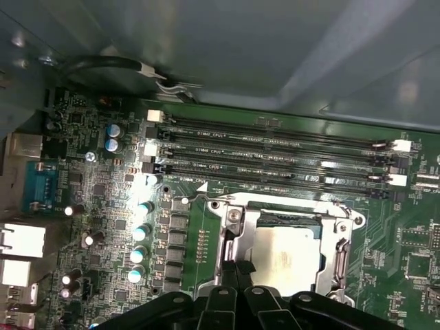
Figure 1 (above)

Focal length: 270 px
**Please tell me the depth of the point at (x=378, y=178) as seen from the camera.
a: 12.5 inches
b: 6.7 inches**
b

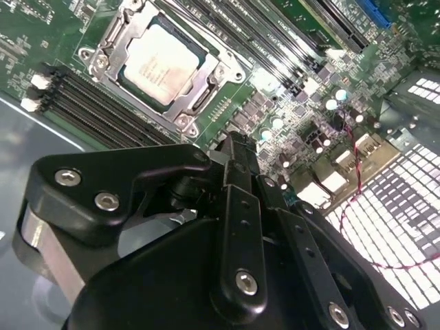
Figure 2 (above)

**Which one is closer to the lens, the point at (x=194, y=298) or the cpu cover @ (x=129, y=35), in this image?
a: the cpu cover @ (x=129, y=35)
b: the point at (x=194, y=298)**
b

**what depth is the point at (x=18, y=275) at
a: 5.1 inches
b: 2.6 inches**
a

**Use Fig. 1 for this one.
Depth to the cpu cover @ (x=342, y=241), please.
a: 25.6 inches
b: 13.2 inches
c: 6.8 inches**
c

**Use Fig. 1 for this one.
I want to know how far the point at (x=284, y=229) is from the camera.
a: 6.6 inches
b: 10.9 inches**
a

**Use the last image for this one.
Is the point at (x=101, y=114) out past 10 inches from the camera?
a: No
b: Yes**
a

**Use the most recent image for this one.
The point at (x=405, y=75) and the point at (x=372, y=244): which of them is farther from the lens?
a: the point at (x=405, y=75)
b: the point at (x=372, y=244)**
a

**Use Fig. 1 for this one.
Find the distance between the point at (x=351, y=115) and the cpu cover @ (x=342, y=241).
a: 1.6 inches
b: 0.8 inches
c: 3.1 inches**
c

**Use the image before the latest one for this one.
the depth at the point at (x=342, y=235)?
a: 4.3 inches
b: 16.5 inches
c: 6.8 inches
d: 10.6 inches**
c

